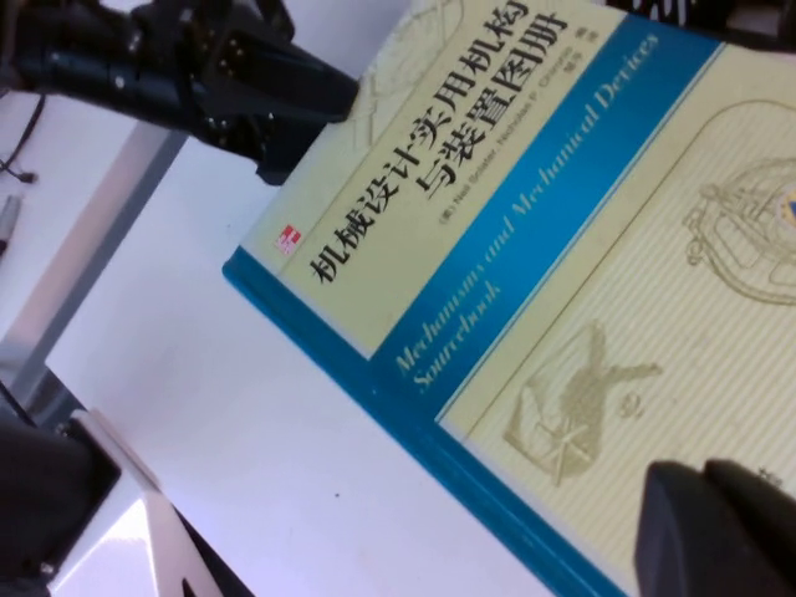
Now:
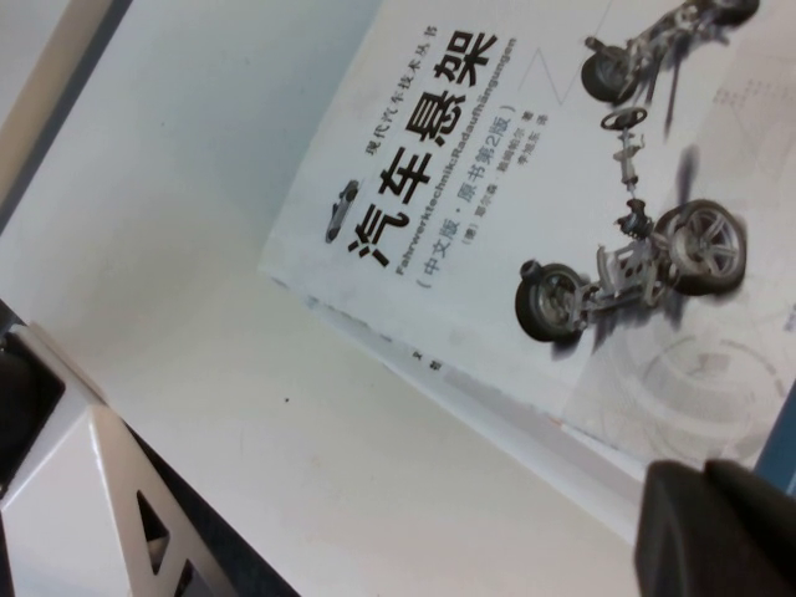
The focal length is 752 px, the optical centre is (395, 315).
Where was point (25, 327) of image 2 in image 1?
[86, 413]
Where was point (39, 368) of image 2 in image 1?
[97, 453]
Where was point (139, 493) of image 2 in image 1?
[185, 580]
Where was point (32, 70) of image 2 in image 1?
[107, 171]
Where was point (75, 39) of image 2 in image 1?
[148, 143]
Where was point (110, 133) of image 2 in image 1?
[176, 232]
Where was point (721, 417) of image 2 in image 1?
hidden
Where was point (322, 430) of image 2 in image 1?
[368, 528]
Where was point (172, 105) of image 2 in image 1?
[236, 208]
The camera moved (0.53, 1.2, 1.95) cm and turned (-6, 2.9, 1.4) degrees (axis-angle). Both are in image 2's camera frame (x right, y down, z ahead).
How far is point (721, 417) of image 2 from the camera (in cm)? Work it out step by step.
Same point in image 1: hidden, so can't triangulate
Depth ≈ 23.0 cm
